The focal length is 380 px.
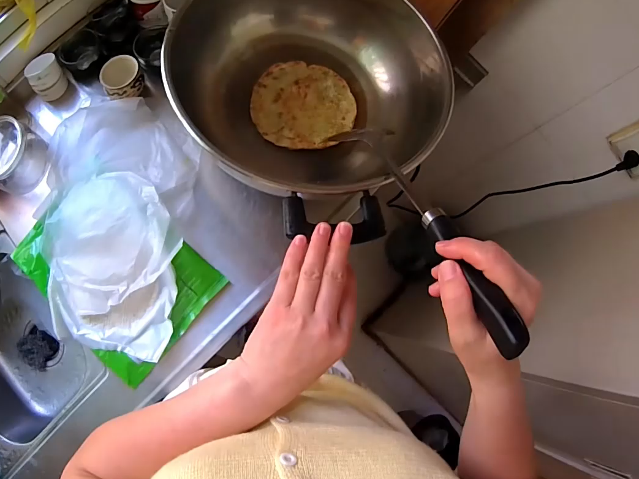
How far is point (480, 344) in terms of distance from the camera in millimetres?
244

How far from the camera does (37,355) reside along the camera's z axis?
59.6 cm

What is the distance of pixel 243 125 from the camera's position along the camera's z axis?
503mm

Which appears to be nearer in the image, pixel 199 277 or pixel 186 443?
pixel 186 443

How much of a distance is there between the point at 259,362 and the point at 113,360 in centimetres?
32.4

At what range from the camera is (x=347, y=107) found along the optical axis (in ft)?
1.706

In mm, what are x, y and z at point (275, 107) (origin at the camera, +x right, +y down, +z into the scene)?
(-60, -185, 505)

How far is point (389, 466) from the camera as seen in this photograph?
23.0 cm

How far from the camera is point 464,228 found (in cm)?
114.9

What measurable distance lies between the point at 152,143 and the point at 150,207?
4.79 inches

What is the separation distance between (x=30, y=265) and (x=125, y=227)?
0.182 meters

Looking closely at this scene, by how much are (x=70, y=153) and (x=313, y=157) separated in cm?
38.7

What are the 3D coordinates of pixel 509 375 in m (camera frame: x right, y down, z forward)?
(0.154, 0.109, 0.263)

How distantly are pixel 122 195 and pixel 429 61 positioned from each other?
0.454 meters

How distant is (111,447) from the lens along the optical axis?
261 mm

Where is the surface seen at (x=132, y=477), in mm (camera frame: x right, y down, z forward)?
(-155, 205, 245)

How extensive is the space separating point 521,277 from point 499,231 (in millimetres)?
909

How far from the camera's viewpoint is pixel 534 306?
231 mm

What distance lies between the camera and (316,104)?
51.8 cm
